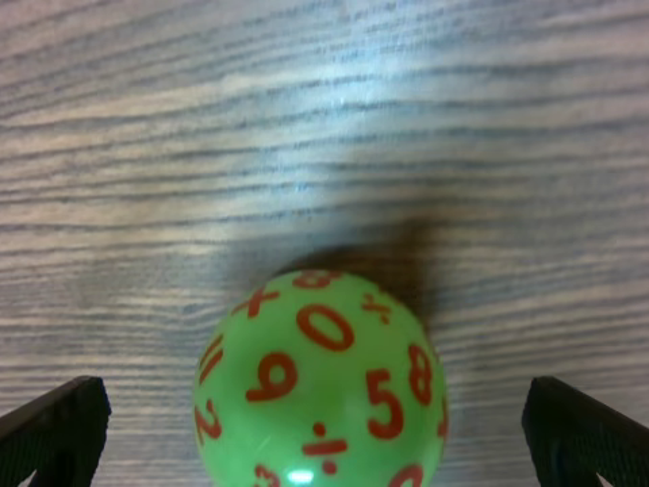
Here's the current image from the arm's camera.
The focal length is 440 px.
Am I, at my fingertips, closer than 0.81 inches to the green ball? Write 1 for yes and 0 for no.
1

